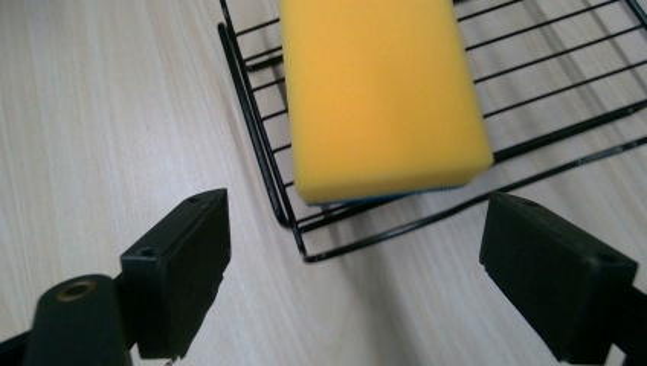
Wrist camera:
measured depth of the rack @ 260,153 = 18.8 cm
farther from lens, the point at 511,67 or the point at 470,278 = The point at 511,67
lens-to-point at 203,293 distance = 7.0 cm
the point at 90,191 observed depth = 19.3 cm
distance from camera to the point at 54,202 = 19.3 cm
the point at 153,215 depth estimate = 18.7 cm
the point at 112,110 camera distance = 20.6 cm
